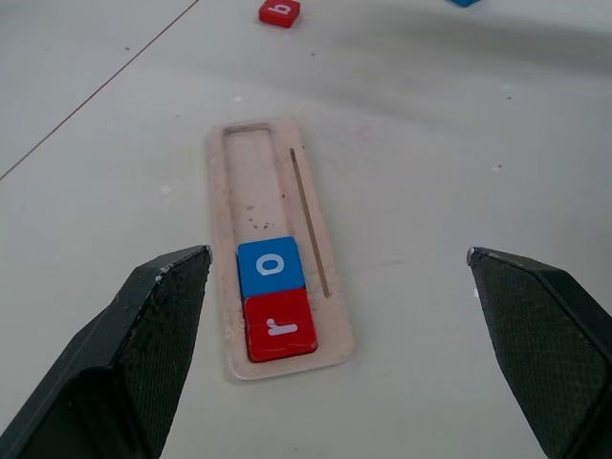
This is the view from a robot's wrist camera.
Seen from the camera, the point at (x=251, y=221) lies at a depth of 7.9 inches.
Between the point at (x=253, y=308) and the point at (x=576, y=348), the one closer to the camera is the point at (x=576, y=348).
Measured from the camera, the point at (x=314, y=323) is 6.9 inches away.
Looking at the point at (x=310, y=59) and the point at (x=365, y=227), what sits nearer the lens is the point at (x=365, y=227).
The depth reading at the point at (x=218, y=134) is 9.2 inches.
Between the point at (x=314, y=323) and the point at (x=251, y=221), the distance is 2.5 inches.
